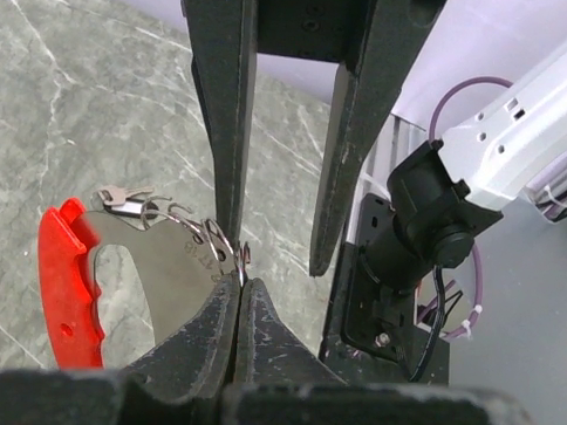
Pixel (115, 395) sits 3.4 cm from the camera.
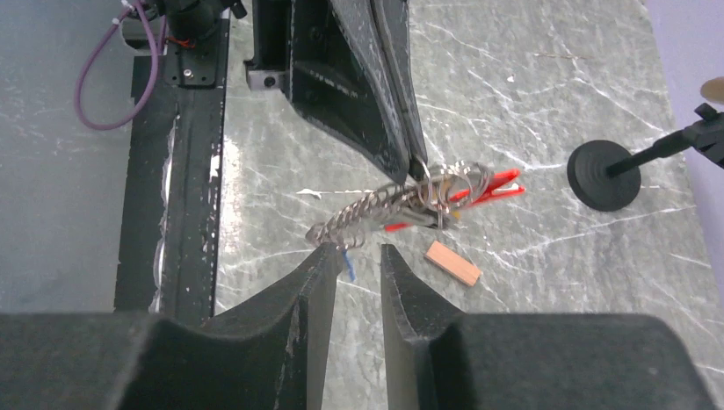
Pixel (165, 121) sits 53.0 cm from the camera.
